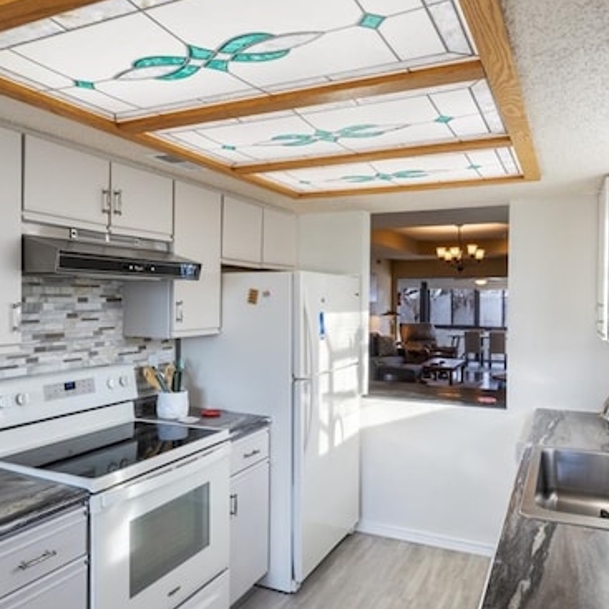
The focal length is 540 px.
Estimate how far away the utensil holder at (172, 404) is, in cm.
263.9
